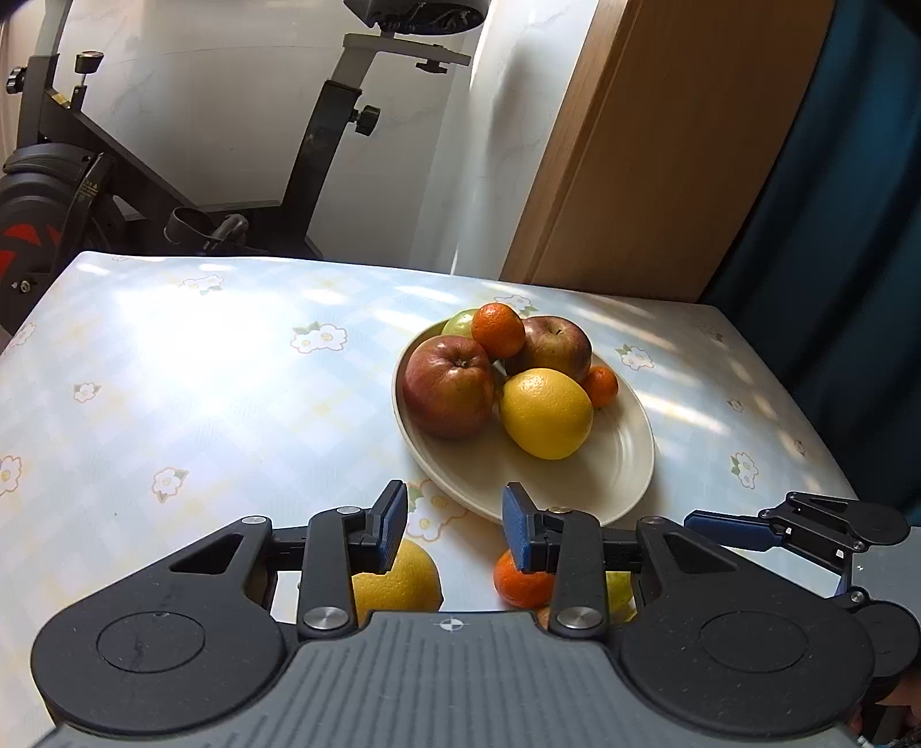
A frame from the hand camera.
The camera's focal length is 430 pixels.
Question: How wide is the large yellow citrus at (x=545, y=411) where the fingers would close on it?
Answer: about 6.3 centimetres

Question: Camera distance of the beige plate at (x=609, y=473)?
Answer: about 29.4 centimetres

